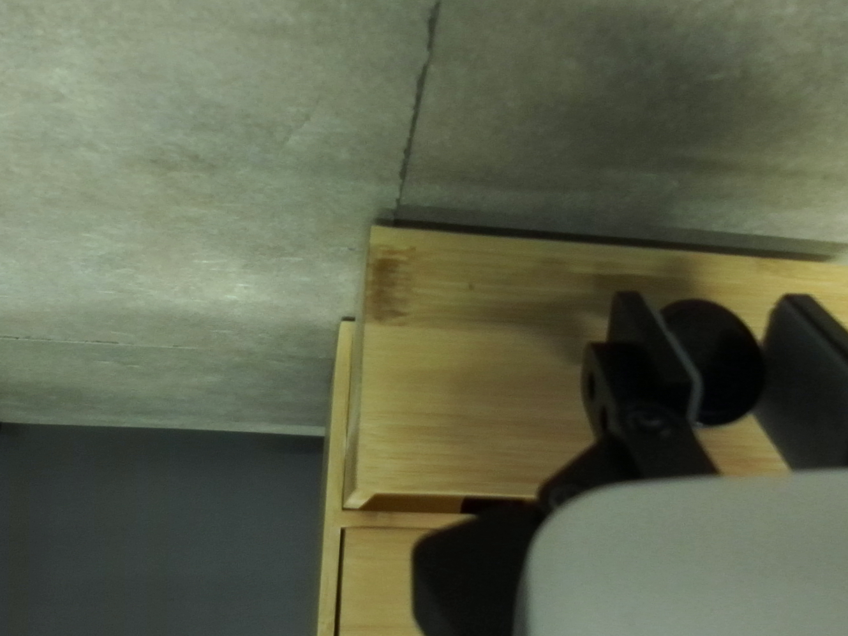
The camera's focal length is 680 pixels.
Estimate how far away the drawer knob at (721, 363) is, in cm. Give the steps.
Physical span ≈ 2.9 cm
Opposite edges: (700, 299), (739, 417)
Span in the image = √((739 − 700)² + (417 − 299)²) = 124 px
Depth = focal length × physical span / span in the image = 680 × 2.9 / 124 = 15.9 cm
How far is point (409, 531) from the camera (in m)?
0.26
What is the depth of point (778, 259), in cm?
20.1
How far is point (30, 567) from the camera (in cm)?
61.4
